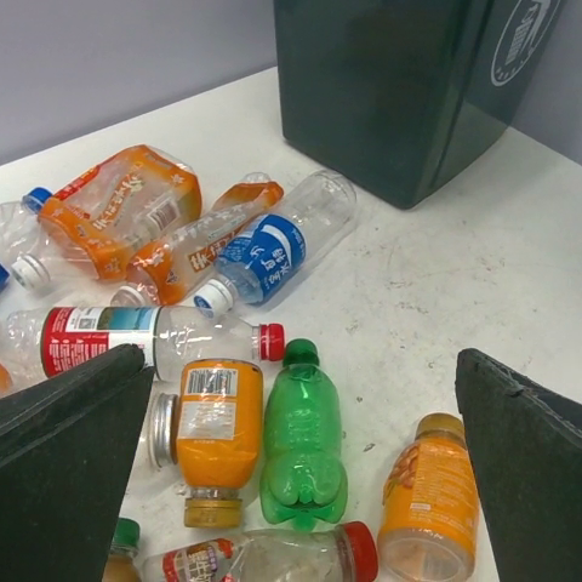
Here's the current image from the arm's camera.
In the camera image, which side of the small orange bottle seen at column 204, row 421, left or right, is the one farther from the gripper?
left
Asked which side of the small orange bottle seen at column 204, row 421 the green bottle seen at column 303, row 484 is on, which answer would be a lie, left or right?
left
